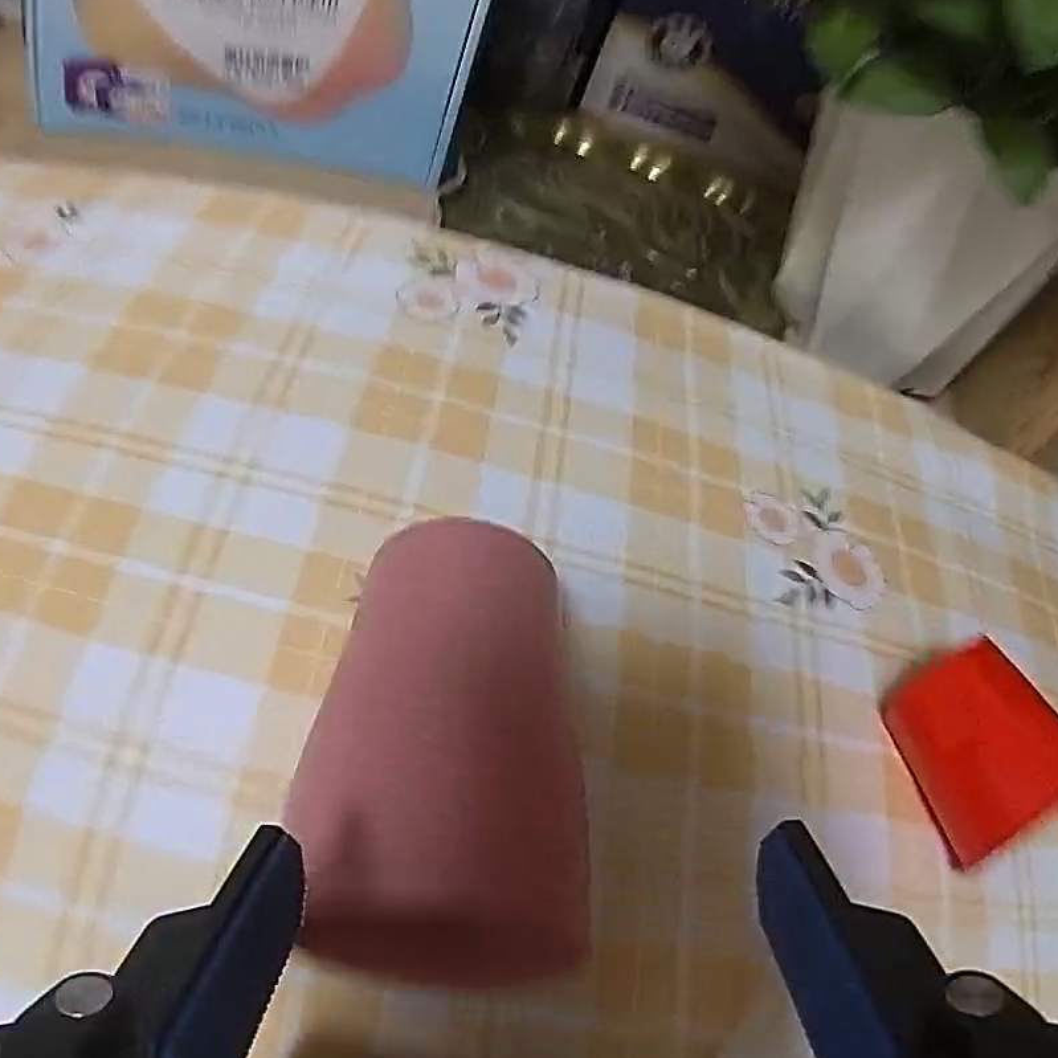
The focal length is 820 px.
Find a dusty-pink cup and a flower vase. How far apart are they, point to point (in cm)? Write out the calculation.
Dusty-pink cup: at (433, 818), depth ≈ 14.4 cm
Flower vase: at (911, 257), depth ≈ 33.7 cm
Offset across the image ≈ 29.4 cm
Depth offset = 33.7 - 14.4 = 19.3 cm
Straight-line distance = √(offset across the image² + depth offset²) = √(29.4² + 19.3²) = 35.2 cm
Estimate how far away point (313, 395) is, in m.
0.28
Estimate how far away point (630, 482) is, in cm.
29.7
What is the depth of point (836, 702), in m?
0.27
